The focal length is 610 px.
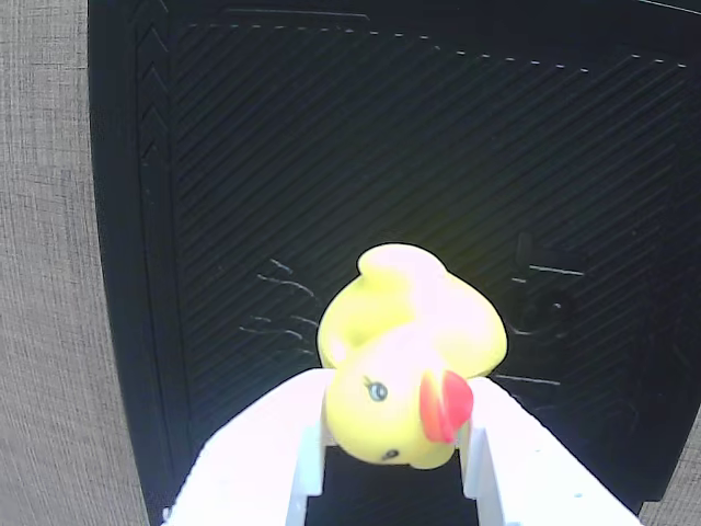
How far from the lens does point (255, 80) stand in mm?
115

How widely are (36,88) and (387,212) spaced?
0.322 feet

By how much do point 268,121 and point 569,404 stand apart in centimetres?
9.7

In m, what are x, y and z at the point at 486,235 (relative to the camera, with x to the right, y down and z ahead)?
(0.019, -0.005, 0.123)

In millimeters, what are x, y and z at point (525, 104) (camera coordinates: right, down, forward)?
(25, -30, 110)

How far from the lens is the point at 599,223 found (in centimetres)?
11.9

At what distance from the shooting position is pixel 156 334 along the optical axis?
0.148 m

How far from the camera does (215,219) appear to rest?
130 millimetres

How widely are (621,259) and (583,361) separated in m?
0.027

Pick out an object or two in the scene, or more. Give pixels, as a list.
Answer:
- duck (412, 351)

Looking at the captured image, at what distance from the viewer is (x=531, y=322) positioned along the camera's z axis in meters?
0.131

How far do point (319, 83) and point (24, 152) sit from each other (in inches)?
3.51

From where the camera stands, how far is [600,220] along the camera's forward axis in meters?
0.118

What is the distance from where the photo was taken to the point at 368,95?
113 mm

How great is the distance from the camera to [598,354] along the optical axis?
13.2cm
